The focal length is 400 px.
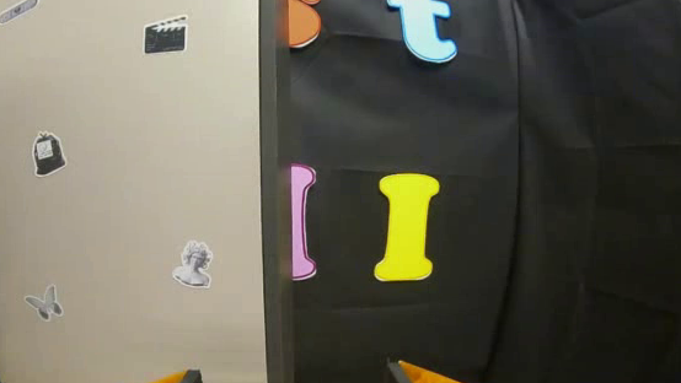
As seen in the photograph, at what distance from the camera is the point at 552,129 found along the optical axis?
957 millimetres

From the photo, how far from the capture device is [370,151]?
3.259 feet

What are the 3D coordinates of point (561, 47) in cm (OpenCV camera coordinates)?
(61.8, -43.8, 89.0)

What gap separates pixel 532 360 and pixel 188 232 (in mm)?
1055

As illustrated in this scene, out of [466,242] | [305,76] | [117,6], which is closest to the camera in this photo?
[117,6]

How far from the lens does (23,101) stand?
32.8 centimetres

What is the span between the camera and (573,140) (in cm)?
88.3

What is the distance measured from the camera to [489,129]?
1064mm

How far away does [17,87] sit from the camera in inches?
12.80

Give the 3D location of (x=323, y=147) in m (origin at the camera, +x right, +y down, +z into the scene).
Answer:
(-0.040, -0.122, 0.966)

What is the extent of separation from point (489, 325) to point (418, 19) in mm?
1045

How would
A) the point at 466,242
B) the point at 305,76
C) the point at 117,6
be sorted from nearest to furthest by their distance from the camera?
the point at 117,6 < the point at 305,76 < the point at 466,242

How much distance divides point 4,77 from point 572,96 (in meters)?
1.154

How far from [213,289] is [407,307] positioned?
0.802 metres

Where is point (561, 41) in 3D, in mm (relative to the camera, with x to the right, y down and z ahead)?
(619, -457, 885)

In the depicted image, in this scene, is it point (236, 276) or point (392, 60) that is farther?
point (392, 60)

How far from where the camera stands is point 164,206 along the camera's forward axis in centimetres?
35.4

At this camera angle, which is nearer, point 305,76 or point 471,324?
point 305,76

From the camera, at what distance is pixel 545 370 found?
2.925ft

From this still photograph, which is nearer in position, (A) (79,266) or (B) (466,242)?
(A) (79,266)

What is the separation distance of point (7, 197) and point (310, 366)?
0.934 m

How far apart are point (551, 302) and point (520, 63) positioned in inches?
30.91

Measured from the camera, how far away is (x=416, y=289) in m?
1.051
